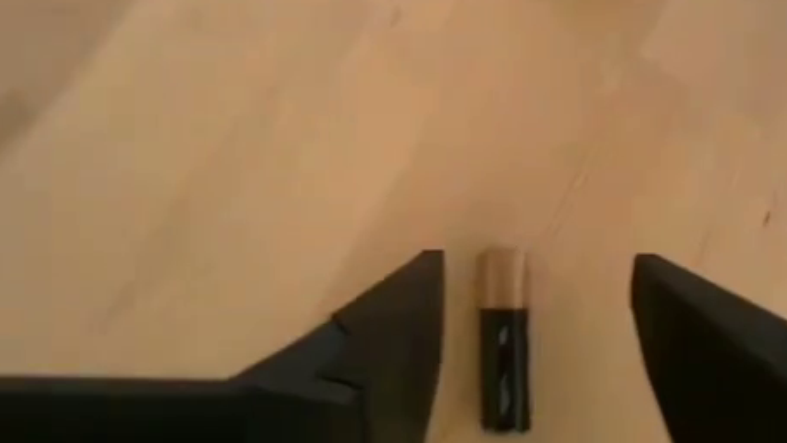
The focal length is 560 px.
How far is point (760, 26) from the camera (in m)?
0.191
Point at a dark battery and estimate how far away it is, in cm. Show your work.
Position in the image: (504, 262)
Endpoints: (502, 248), (505, 431)
Size in pixels = sqrt((505 - 502)^2 + (431 - 248)^2) = 183 px
Actual size: about 4.8 cm
Depth = focal length * actual size / size in pixels = 560 * 4.8 / 183 = 14.7 cm
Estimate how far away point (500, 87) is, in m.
0.175
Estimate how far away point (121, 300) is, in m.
0.149
